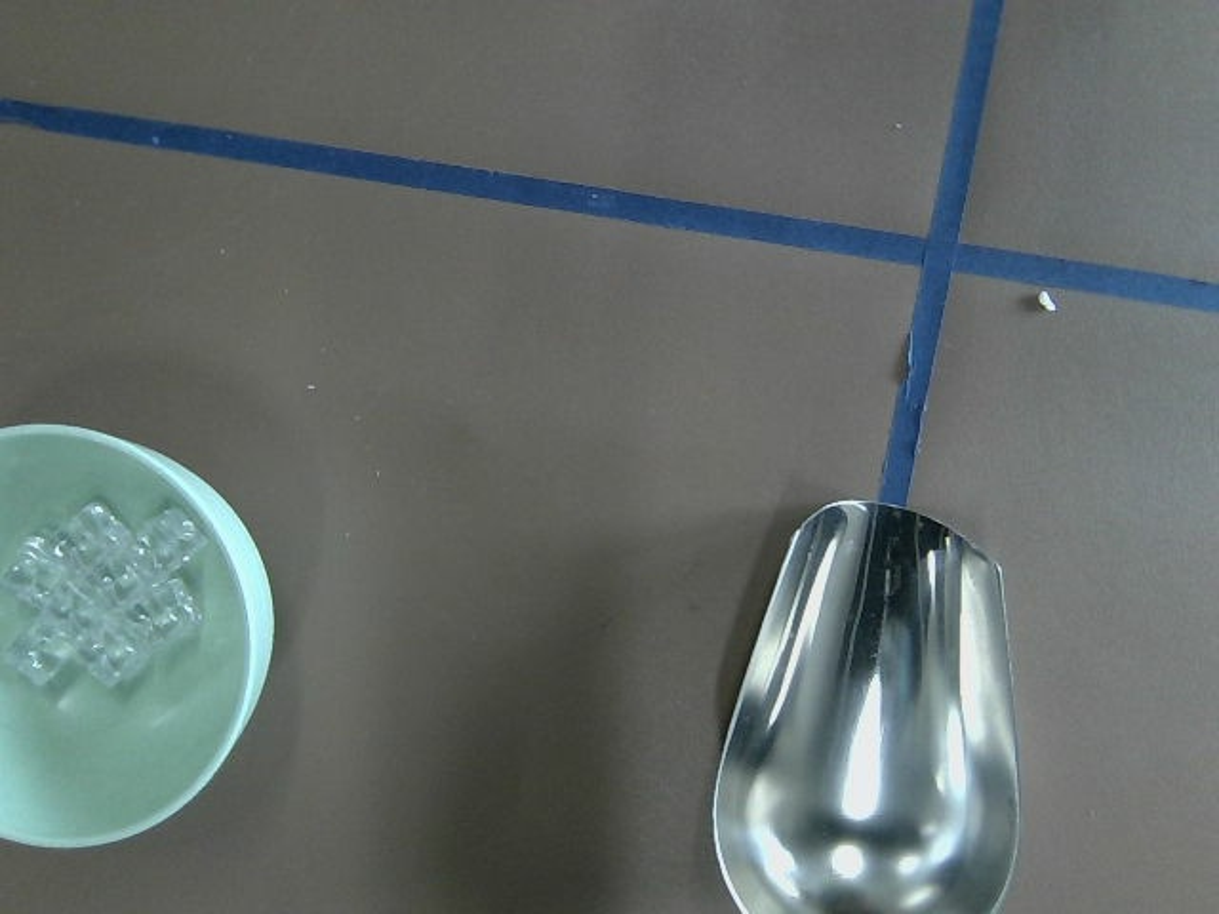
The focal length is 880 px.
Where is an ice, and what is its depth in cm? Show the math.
Location: (103, 589)
Edges: (103, 503), (103, 682)
Span in pixels = 682 - 503 = 179 px
Physical span ≈ 6.7 cm
Depth = focal length × physical span / span in pixels = 880 × 6.7 / 179 = 32.9 cm
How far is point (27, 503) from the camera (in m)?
0.314
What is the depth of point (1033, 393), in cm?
30.7
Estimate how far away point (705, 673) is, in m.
0.320
